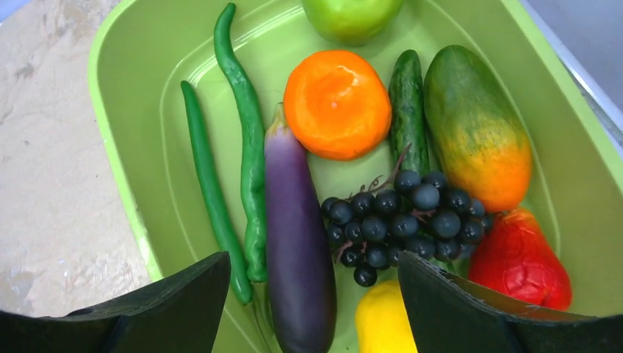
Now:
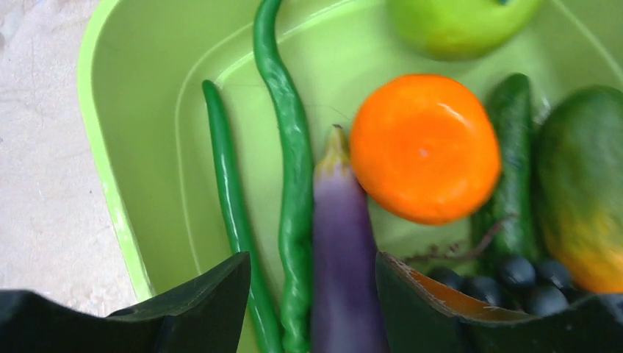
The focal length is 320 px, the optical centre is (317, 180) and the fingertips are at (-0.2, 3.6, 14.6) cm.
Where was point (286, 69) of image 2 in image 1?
[239, 63]
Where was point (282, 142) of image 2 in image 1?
[240, 118]
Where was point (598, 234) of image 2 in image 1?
[460, 146]
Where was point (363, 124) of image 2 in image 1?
[290, 92]
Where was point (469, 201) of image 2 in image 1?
[368, 133]
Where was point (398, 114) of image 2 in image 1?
[311, 79]
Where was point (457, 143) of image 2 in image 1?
[353, 93]
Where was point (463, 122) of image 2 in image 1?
[356, 77]
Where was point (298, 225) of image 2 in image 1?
[254, 177]
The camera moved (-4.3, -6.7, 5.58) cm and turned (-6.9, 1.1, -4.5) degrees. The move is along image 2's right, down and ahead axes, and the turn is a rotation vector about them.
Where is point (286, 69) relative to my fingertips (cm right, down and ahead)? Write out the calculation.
Match in image 1: (239, 63)
Lens distortion: small
Corrected for the turn = (239, 63) rotated by (6.9, -1.1, 4.5) degrees = (240, 10)
Parallax in y = 10 - 69 = -59 px
Pixels from centre = 10 - 180 = -170 px
Depth = (focal length * move down - pixels from centre * move ahead) / parallax = (320 * (-6.7) - (-170) * 5.58) / (-59) = (-2144 - (-948.6)) / (-59) = -1195.4 / (-59) = 20.3 cm
Right of the camera = (x - centre x) * depth / focal length = (286 - 317) * 20.3 / 320 = -2.0 cm
Down from the camera = (y - centre y) * depth / focal length = (69 - 180) * 20.3 / 320 = -7.0 cm
Offset = (right, down, depth) - fingertips = (-2.0, -7.0, 20.3) - (-0.2, 3.6, 14.6) = (-1.8, -10.6, 5.7) cm
Would the fingertips close on that exact spot? no
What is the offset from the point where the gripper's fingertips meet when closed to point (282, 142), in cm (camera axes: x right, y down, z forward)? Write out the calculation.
Match in image 1: (240, 118)
Lens distortion: small
Corrected for the turn = (240, 118) rotated by (6.9, -1.1, 4.5) degrees = (238, 70)
Parallax in y = 70 - 142 = -72 px
Pixels from centre = 70 - 180 = -110 px
Depth = (focal length * move down - pixels from centre * move ahead) / parallax = (320 * (-6.7) - (-110) * 5.58) / (-72) = (-2144 - (-613.8)) / (-72) = -1530.2 / (-72) = 21.3 cm
Right of the camera = (x - centre x) * depth / focal length = (282 - 317) * 21.3 / 320 = -2.3 cm
Down from the camera = (y - centre y) * depth / focal length = (142 - 180) * 21.3 / 320 = -2.5 cm
Offset = (right, down, depth) - fingertips = (-2.3, -2.5, 21.3) - (-0.2, 3.6, 14.6) = (-2.1, -6.1, 6.7) cm
Would the fingertips close on that exact spot? no
